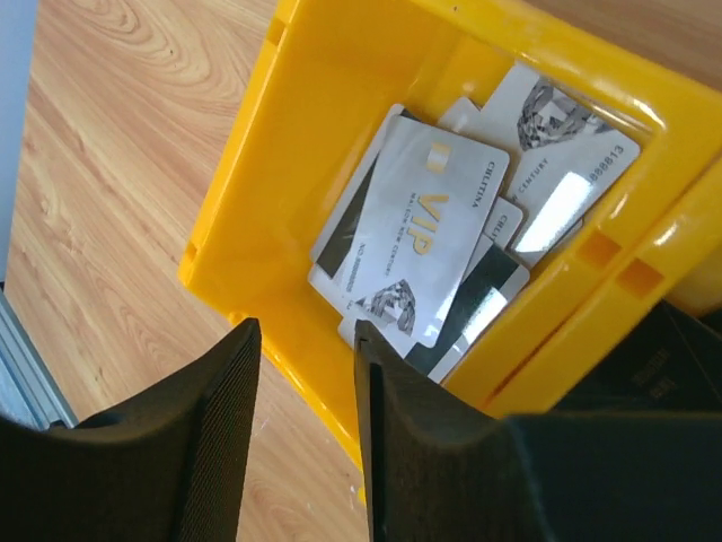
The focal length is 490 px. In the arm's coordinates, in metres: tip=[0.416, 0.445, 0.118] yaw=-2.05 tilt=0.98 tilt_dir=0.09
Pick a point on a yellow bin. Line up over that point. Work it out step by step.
Yellow bin: pixel (360, 55)
Going straight down, the gripper lands at: (422, 302)
Gap right in the picture ≈ -0.006 m
Gap up in the picture ≈ 0.092 m
Picture right, in the arm's axes = (cos(yaw), sin(yaw)) = (cos(-2.05), sin(-2.05)) = (-0.461, -0.887)
Picture up, in the arm's axes = (-sin(yaw), cos(yaw)) = (0.887, -0.461)
Move = gap right × picture right + gap up × picture up = -0.006 × (-0.461, -0.887) + 0.092 × (0.887, -0.461) = (0.084, -0.037) m
Goal = tip + move = (0.416, 0.445) + (0.084, -0.037) = (0.500, 0.408) m
Distance to move = √(0.084² + (-0.037)²) = 0.092 m
Lined up to begin with (within 0.02 m)? 0.092 ≥ 0.02, so no
